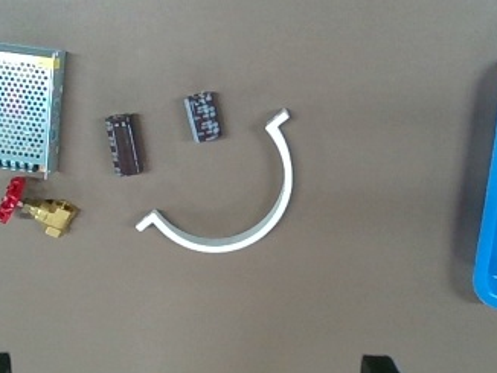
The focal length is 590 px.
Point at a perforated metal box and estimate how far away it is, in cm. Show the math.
Position in the image: (6, 82)
Edges: (2, 168), (10, 45)
Apparent size = sqrt((10 - 2)^2 + (168 - 45)^2) = 123 px
Real size: about 12.4 cm
Distance = focal length * real size / apparent size = 590 * 12.4 / 123 = 59.5 cm
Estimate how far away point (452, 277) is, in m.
0.65
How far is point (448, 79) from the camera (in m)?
0.60
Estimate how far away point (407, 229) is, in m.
0.64
